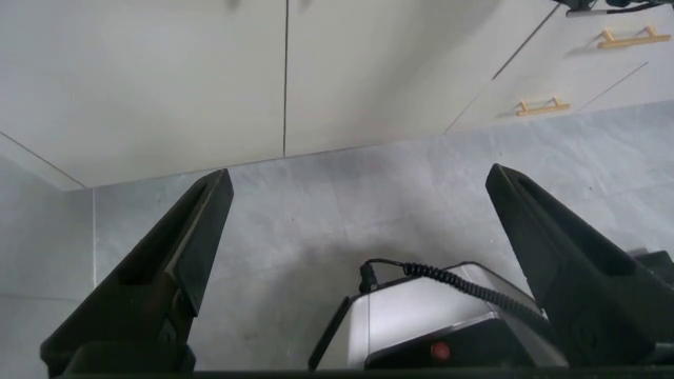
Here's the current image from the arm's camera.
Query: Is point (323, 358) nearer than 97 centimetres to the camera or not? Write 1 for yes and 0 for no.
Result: 1
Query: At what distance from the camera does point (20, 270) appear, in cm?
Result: 51.8 centimetres
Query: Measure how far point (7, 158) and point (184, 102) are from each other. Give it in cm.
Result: 28.4 centimetres
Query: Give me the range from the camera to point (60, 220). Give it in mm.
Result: 618 millimetres
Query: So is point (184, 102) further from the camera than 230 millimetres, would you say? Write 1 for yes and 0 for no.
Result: 1
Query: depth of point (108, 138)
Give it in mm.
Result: 527 millimetres
